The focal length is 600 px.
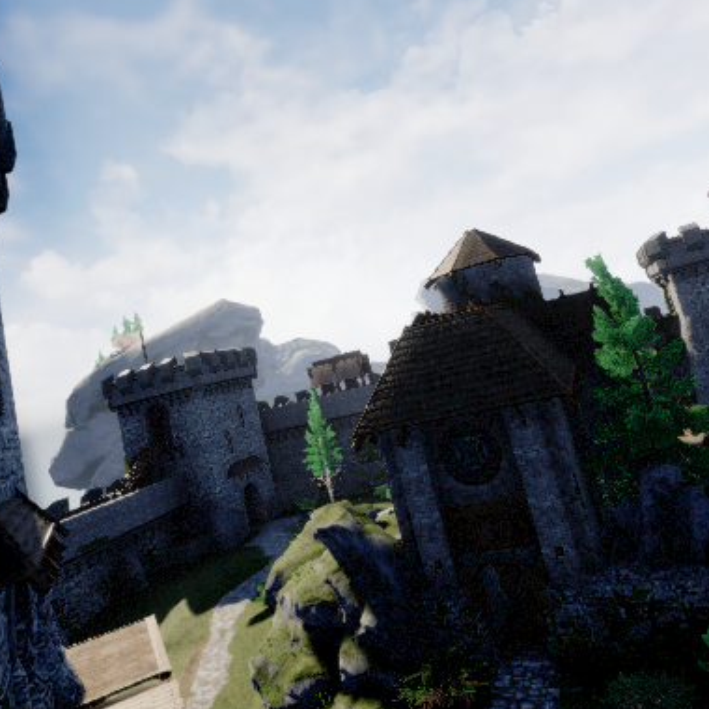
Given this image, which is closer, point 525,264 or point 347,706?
point 347,706

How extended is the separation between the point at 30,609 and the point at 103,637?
7.23 m

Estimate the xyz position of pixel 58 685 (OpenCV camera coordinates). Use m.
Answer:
(-7.36, 8.03, 15.89)

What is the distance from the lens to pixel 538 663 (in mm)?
19394

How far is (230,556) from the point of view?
50481 mm

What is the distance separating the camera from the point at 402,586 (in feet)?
68.7

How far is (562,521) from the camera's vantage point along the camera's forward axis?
62.6 feet

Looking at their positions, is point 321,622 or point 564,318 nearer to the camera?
point 321,622

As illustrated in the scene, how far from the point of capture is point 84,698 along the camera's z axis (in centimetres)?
1655

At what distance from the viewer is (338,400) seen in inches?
2576

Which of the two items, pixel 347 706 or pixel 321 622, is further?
pixel 321 622

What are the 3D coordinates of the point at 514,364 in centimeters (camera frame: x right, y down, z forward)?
(508, 19, 1958)

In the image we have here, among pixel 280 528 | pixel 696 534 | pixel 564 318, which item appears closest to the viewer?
pixel 696 534

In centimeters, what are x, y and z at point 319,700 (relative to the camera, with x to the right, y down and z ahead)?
(-112, 1048, 2022)

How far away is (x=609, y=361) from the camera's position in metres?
20.5

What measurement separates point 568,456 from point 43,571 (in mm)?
14374

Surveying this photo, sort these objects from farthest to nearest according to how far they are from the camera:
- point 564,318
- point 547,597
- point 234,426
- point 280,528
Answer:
point 234,426, point 280,528, point 564,318, point 547,597

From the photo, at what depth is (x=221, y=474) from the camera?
56.4 meters

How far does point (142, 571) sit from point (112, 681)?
3405 cm

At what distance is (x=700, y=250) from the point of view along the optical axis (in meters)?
49.6

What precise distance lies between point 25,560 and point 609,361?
17.6 meters

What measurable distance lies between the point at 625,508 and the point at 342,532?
9.19m

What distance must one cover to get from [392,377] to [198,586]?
30785 millimetres
